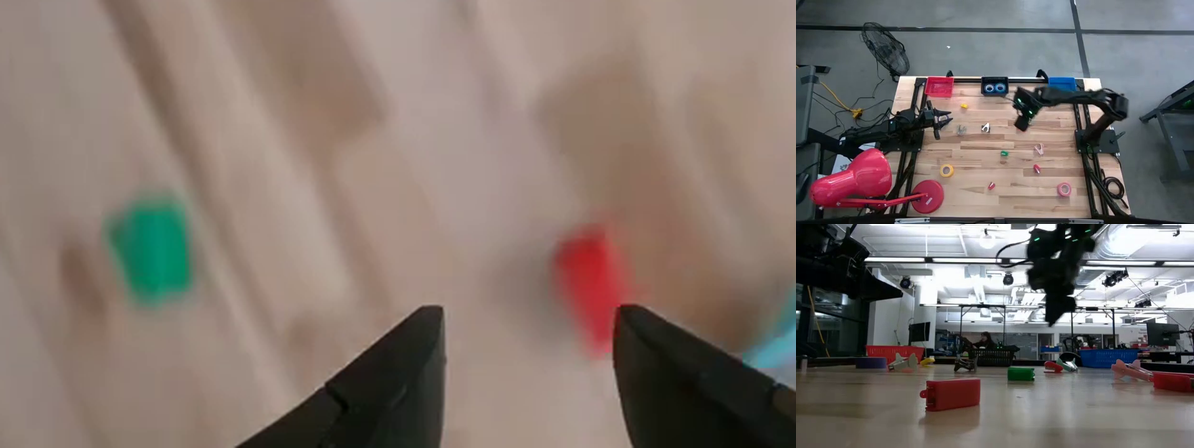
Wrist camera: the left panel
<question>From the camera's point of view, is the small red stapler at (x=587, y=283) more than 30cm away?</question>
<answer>No.</answer>
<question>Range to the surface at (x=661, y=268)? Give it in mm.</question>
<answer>195mm.</answer>
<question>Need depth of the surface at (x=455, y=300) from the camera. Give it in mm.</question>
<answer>221mm.</answer>
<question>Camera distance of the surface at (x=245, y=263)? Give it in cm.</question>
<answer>25cm.</answer>
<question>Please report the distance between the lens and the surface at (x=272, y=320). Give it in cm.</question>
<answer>25cm.</answer>
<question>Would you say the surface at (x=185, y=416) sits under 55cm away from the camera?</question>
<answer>Yes.</answer>
